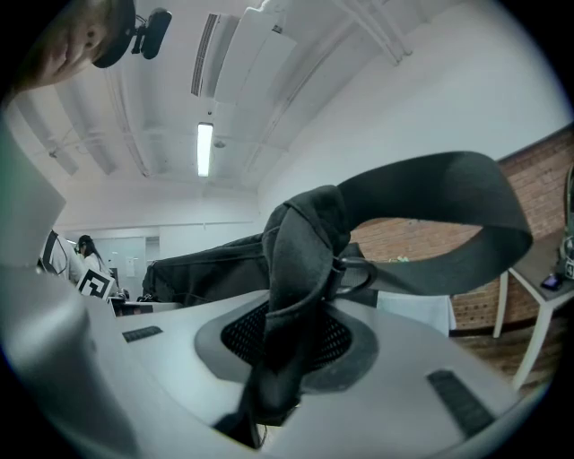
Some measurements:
1. Say which is more distant from the camera: pixel (214, 193) or pixel (314, 172).
pixel (214, 193)
2. Say which is more distant from the camera: pixel (200, 164) or pixel (265, 214).
pixel (265, 214)
3. What distance separates pixel (192, 162) from the camera?
2.25 meters
4. Tell me the distance from the viewpoint to pixel (190, 241).
2.43 meters
5. Could you work out the distance between pixel (314, 172) and pixel (190, 241)?
2.68 meters
6. In this photo, does pixel (191, 215) lie less than 5 meters from the point the shot was taken from?
yes
